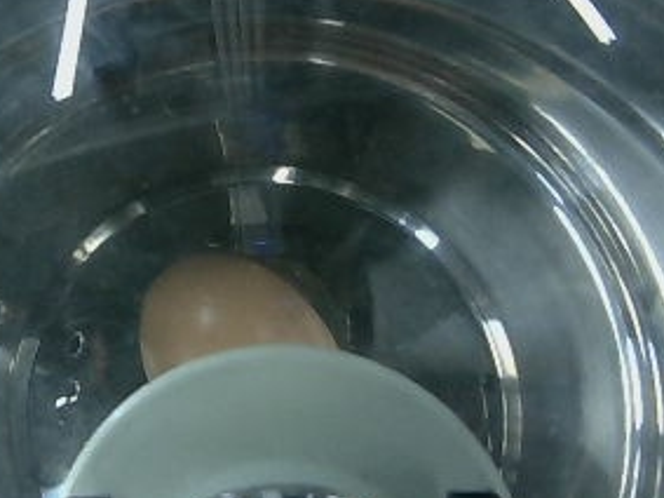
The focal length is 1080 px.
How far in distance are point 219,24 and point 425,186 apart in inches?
2.94

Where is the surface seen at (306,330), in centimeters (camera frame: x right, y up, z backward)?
(-0.6, -1.9, -26.5)

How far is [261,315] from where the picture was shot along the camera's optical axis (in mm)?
255

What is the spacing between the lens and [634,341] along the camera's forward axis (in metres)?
0.27

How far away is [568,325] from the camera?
0.933 feet

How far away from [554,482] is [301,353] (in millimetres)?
140

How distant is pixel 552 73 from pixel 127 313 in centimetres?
12.4

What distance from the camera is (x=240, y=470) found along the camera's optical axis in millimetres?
149

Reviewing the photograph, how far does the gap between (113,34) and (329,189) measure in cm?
7.9

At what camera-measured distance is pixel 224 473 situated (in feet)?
0.49

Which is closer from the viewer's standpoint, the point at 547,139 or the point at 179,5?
the point at 179,5

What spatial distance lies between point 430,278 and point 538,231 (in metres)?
0.03

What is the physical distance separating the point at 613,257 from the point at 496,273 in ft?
0.11

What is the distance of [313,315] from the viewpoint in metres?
0.27

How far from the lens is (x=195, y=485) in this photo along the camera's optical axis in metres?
0.15

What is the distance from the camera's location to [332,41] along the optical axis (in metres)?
0.25

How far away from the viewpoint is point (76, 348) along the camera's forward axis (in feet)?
0.93

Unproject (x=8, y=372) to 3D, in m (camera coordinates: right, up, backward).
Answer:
(-0.083, -0.032, -0.274)

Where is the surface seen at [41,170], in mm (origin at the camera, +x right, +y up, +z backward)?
(-71, 19, -258)

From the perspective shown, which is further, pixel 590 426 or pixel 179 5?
pixel 590 426
